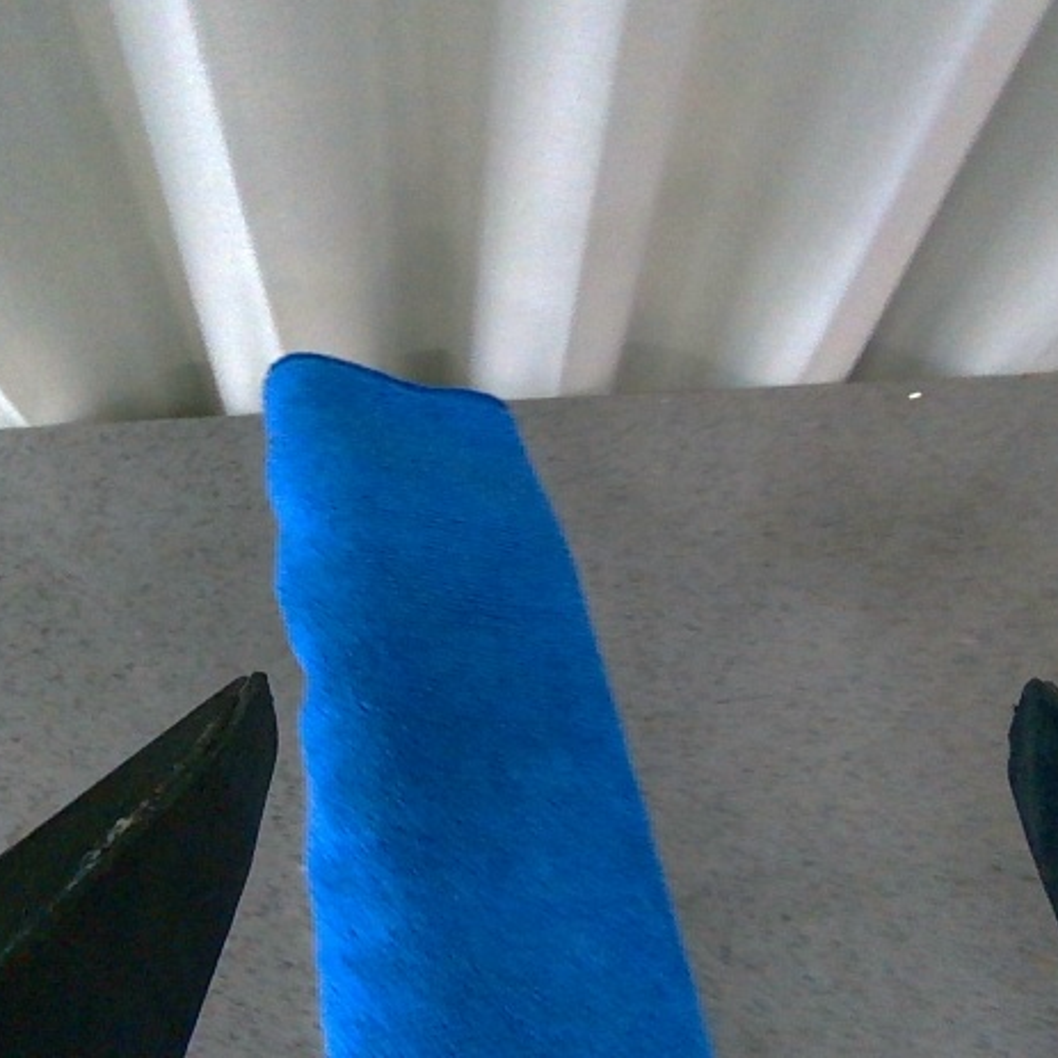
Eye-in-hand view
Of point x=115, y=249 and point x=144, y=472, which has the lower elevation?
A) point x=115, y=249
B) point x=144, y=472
B) point x=144, y=472

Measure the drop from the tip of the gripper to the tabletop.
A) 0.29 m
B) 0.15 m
A) 0.29 m

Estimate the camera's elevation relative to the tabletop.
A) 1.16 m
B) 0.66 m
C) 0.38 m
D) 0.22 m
C) 0.38 m

